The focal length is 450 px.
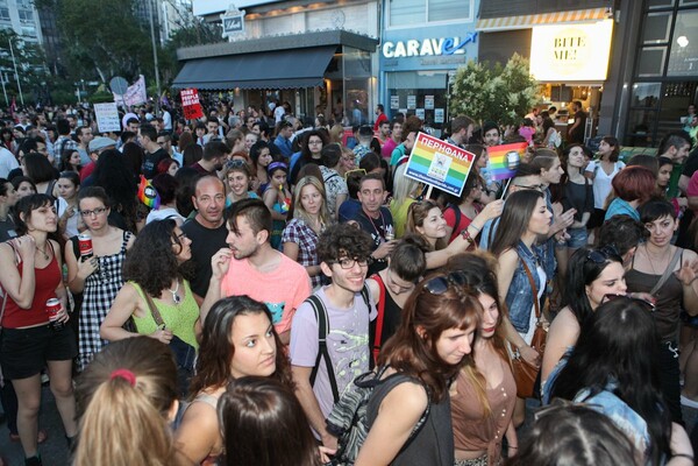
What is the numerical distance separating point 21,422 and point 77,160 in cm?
558

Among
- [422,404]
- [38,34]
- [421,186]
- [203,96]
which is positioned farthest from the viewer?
[38,34]

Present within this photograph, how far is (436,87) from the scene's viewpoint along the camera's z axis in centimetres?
1898

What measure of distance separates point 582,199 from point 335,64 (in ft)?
52.9

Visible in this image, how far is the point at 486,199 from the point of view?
5.45m

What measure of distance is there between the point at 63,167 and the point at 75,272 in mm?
5942

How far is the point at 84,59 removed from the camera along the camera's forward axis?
46156 millimetres

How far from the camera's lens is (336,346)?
8.52 ft

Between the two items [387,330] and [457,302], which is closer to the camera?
[457,302]

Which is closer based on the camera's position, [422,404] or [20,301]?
[422,404]

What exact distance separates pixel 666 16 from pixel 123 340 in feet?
54.2

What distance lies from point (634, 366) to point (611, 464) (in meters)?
0.83

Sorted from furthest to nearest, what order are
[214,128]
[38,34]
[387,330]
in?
[38,34] > [214,128] > [387,330]

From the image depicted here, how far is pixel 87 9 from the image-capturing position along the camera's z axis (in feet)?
135

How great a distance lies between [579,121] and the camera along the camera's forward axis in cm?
1229

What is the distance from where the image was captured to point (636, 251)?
11.6 ft

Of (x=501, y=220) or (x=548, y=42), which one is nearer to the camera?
(x=501, y=220)

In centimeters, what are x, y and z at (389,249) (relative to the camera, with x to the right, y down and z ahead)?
(33, 14, 368)

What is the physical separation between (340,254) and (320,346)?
0.53 meters

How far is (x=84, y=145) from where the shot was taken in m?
9.40

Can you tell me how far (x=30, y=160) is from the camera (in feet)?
18.4

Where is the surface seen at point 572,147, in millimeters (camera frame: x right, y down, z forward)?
(2910, -1111, 5895)

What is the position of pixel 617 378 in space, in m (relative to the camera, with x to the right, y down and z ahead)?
(1.20, 0.65, 2.03)
